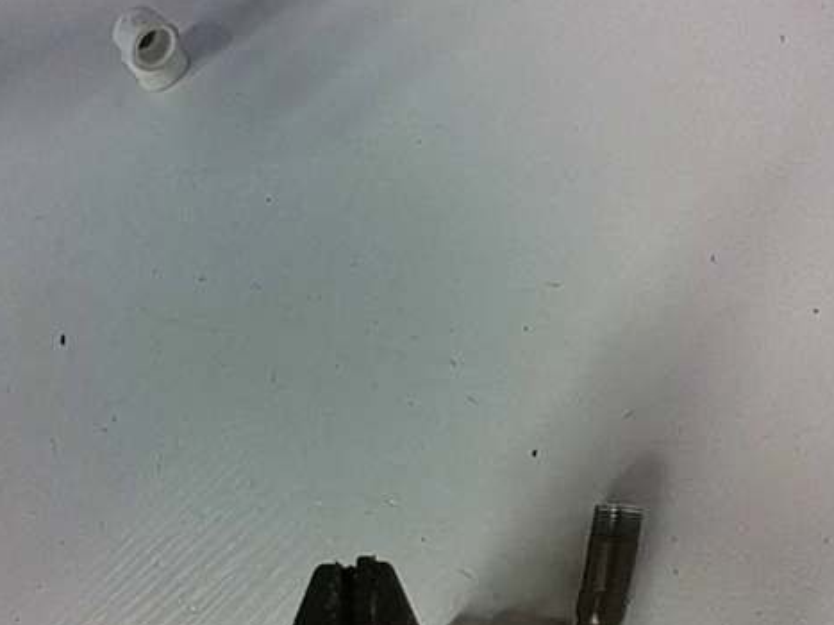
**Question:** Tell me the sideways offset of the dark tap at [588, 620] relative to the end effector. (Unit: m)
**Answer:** right 0.085

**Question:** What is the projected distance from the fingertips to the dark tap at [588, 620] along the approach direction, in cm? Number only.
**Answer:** 5.4

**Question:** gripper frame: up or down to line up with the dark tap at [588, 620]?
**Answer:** down

